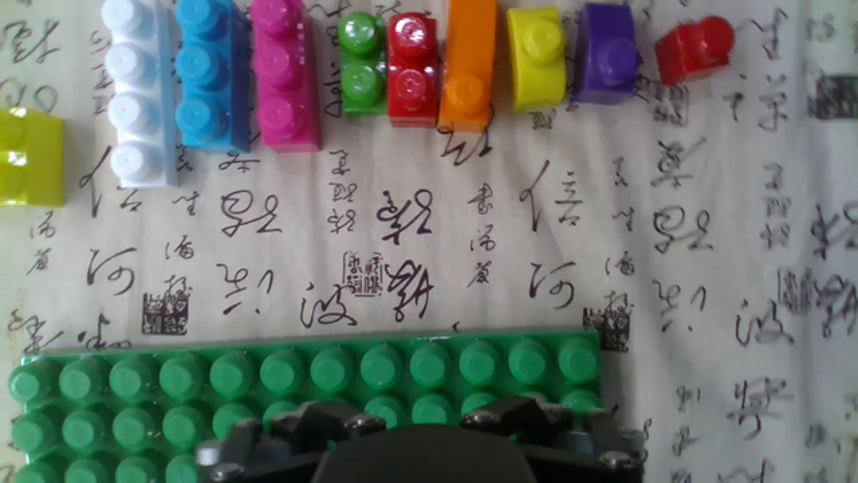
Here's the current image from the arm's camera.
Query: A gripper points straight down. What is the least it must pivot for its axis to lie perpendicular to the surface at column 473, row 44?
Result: About 14 deg.
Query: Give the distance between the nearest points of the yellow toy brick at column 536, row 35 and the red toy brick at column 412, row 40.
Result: About 48 mm.
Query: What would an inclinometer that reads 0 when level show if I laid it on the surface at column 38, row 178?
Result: About 81 deg.
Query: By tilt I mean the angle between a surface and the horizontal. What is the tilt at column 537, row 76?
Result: About 36 deg.
